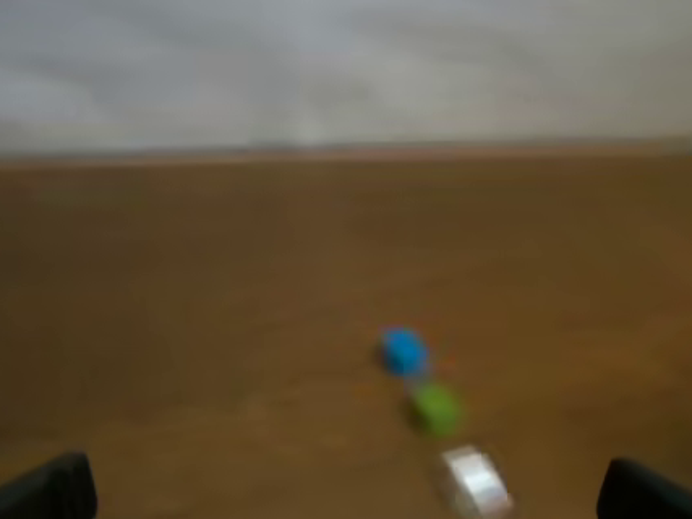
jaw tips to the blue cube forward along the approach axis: 29.9cm
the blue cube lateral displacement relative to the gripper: 3.2cm right
